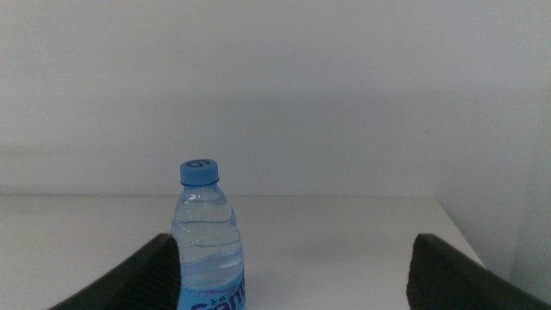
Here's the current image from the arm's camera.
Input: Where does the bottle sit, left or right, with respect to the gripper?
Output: left
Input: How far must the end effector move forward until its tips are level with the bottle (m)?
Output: 0.180 m
